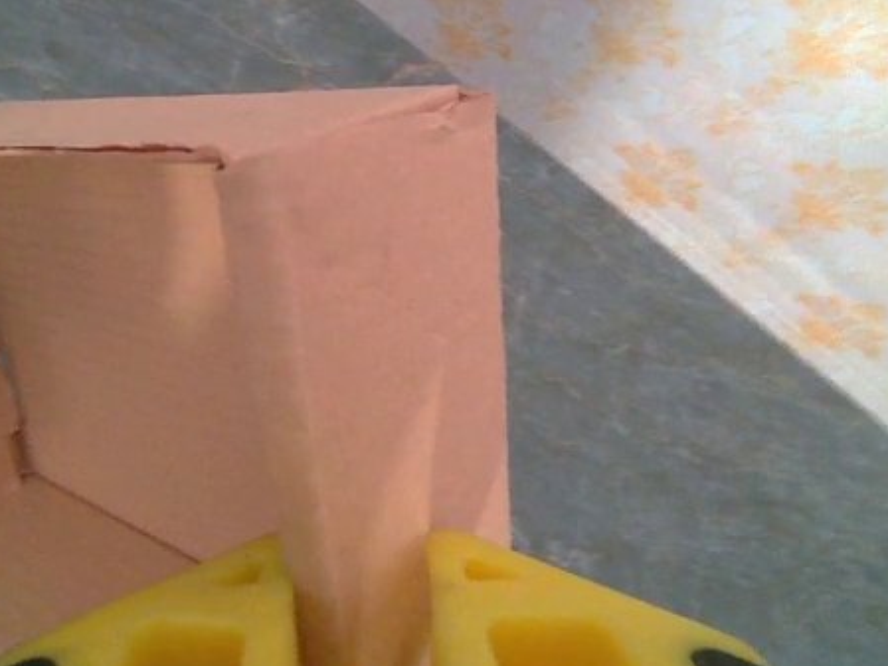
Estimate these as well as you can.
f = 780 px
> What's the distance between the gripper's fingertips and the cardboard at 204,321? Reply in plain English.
The gap is 6.7 centimeters.
